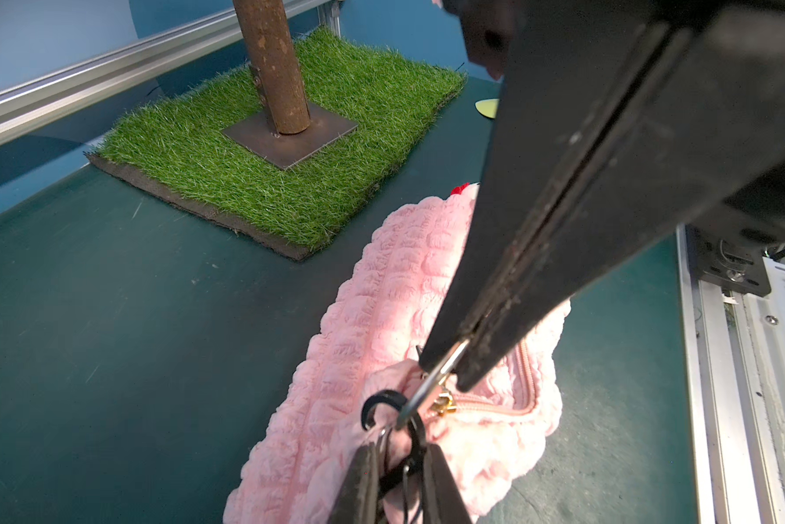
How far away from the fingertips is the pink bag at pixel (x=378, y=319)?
The distance from the fingertips to the pink bag at pixel (x=378, y=319) is 8.2 cm.
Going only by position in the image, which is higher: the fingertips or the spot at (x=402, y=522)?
The fingertips are higher in the image.
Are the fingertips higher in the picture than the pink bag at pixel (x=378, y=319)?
No.
